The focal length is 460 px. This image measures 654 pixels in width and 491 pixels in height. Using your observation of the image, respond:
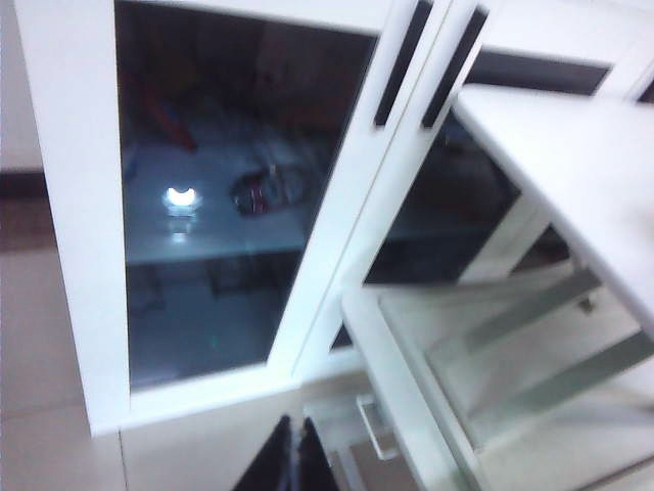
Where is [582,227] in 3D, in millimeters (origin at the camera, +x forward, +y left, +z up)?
(412, -219, 17)

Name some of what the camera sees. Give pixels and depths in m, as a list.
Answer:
- can (263, 188): 0.634 m

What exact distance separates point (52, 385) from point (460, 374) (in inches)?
31.53

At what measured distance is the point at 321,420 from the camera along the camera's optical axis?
1.033m

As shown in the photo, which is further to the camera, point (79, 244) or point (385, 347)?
point (385, 347)

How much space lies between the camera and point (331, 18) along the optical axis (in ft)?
1.502

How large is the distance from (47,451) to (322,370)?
55.6 centimetres

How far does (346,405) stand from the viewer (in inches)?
42.36

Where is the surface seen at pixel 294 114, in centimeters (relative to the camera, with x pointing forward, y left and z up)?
(54.5, 4.8, 15.6)

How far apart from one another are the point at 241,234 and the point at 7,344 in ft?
2.139

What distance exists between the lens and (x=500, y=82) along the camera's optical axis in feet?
1.982

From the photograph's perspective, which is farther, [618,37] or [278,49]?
[618,37]

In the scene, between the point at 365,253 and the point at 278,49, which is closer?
the point at 278,49

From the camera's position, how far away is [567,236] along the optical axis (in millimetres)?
418

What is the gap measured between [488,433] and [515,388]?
0.110m

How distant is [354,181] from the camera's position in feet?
2.114

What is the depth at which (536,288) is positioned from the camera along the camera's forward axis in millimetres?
965

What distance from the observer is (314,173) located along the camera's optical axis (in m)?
0.632
